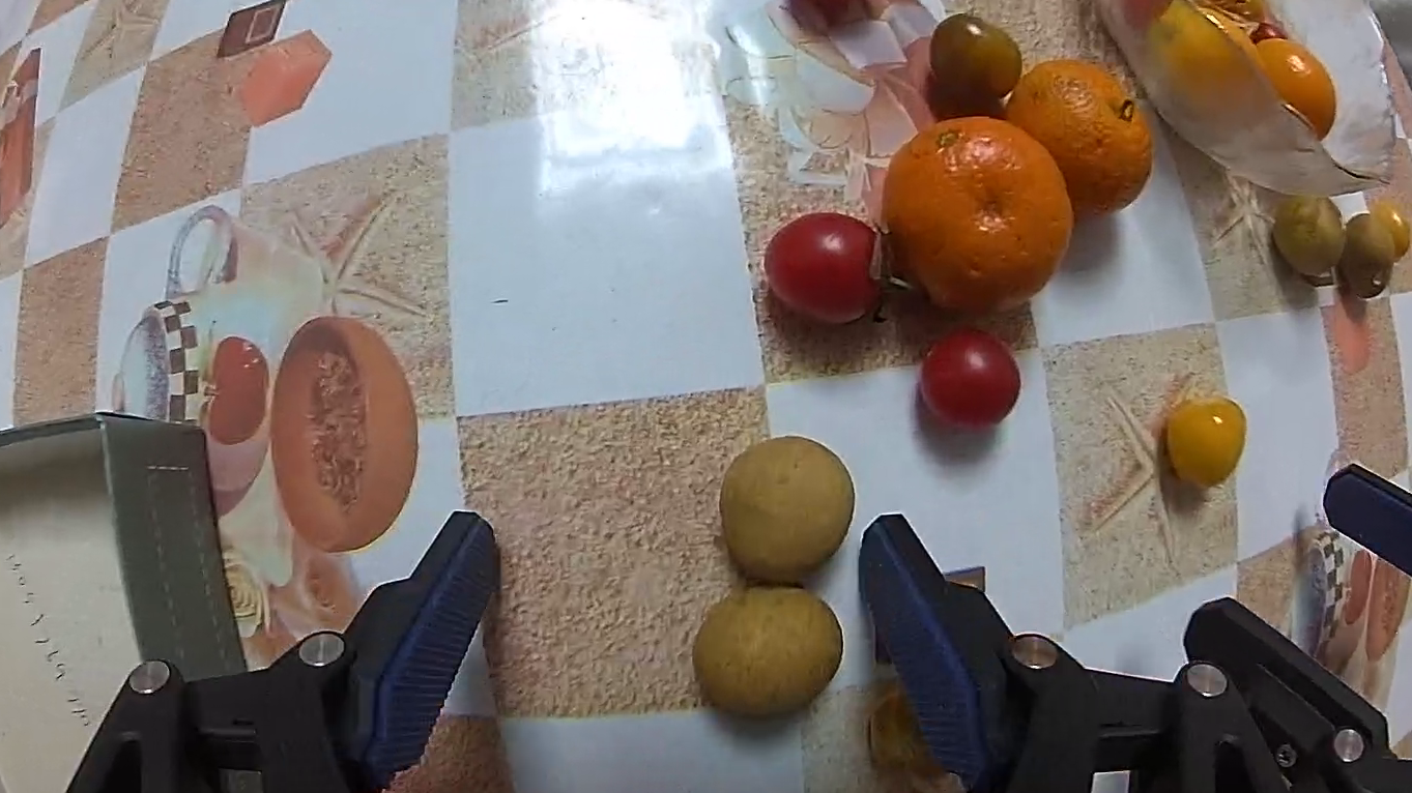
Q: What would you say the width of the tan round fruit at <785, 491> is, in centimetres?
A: roughly 2.3 centimetres
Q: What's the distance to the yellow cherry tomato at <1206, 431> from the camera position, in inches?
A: roughly 4.1 inches
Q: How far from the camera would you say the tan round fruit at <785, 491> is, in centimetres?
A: roughly 10.4 centimetres
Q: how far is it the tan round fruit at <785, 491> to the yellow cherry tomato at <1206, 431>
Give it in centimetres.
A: roughly 10.0 centimetres
